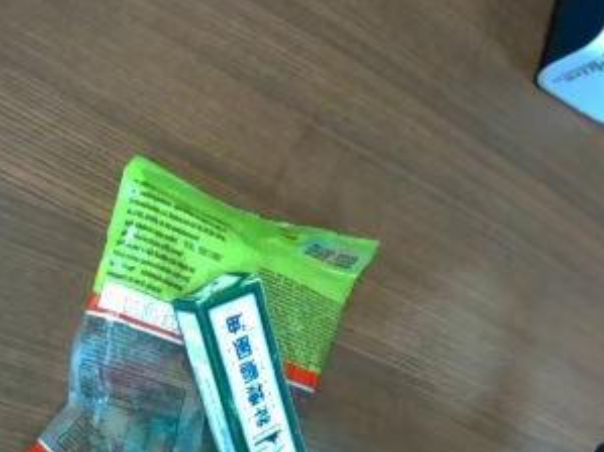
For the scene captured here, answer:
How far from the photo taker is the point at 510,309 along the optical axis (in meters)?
0.429

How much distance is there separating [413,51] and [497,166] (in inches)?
3.66

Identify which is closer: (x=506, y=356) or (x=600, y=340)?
(x=506, y=356)

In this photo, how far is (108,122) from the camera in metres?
0.309

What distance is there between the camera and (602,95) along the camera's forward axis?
439 millimetres

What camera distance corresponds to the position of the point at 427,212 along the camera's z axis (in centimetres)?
40.0

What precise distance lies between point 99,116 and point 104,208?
44 millimetres

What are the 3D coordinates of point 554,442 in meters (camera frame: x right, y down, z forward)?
(0.169, 0.146, 0.445)

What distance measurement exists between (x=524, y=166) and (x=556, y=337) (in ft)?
0.386

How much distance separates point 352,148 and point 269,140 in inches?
2.05

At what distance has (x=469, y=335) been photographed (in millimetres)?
412

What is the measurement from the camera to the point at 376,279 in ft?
1.247

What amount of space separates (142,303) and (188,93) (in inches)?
4.38

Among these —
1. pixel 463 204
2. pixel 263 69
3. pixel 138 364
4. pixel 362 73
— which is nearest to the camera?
pixel 138 364

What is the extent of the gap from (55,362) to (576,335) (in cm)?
34.4

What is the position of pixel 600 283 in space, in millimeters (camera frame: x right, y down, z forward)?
(209, 41, 472)

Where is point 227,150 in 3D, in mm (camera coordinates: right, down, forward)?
(-39, -39, 338)

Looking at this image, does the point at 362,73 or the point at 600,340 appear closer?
the point at 362,73

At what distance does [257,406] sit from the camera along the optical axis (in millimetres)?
290

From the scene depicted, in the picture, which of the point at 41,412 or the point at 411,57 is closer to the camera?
the point at 41,412

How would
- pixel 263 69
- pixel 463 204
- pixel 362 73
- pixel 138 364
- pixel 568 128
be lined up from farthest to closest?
pixel 568 128
pixel 463 204
pixel 362 73
pixel 263 69
pixel 138 364

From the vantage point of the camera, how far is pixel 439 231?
40.3 centimetres

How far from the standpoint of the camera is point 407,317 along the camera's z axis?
0.389m
